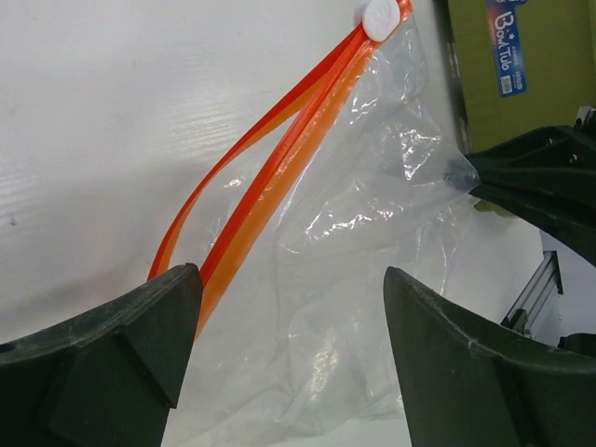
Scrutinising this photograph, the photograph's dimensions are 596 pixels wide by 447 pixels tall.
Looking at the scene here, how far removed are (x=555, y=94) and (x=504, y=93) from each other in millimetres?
53

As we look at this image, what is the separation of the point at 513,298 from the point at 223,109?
22.28 inches

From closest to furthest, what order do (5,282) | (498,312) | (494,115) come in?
1. (5,282)
2. (494,115)
3. (498,312)

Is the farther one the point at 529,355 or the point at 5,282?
the point at 5,282

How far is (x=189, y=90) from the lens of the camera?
0.855 ft

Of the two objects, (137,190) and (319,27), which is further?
(319,27)

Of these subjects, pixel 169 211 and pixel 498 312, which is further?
pixel 498 312

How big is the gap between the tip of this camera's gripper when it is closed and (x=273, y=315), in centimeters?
15.6

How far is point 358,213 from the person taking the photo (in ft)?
1.137

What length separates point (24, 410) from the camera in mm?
61

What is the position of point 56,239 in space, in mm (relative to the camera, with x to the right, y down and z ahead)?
(-123, 8, 205)

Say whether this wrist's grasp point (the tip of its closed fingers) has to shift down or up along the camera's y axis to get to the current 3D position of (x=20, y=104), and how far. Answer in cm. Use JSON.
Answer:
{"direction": "up", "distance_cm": 7.6}

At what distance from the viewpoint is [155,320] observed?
0.112 meters

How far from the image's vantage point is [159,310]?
0.378 feet

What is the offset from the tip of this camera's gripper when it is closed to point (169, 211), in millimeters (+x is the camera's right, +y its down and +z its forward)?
(-75, -25, 98)

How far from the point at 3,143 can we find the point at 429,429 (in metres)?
0.215

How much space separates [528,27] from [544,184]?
0.877 feet

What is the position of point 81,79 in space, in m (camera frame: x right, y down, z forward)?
(-0.116, -0.077, 0.217)

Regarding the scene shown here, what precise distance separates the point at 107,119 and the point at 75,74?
26 mm

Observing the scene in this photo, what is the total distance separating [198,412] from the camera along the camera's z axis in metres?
0.254

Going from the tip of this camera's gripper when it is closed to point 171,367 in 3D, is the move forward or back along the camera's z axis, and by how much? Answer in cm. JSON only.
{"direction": "back", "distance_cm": 2.3}

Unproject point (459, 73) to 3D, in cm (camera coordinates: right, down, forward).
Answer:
(21.4, -19.9, 53.2)

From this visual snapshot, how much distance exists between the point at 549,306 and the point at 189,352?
2.650ft

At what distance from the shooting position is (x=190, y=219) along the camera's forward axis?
0.257 meters

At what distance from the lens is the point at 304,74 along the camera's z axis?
0.333m

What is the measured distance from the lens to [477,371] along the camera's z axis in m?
0.070

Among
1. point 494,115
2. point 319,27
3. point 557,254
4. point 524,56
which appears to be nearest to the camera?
point 319,27
